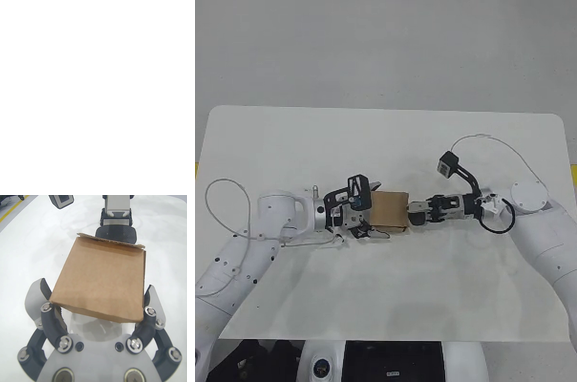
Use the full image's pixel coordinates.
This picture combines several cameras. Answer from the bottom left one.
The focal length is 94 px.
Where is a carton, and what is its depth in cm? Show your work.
Pixel: (102, 282)
Endpoints: (61, 270), (144, 286)
Apparent size = √((144 - 61)² + (286 - 270)²) = 85 px
True size ≈ 8.5 cm
Distance from the camera = focal length × true size / apparent size = 94 × 8.5 / 85 = 9.4 cm
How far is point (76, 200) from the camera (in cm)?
31.6
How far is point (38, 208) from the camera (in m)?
0.29
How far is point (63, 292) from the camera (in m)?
0.08
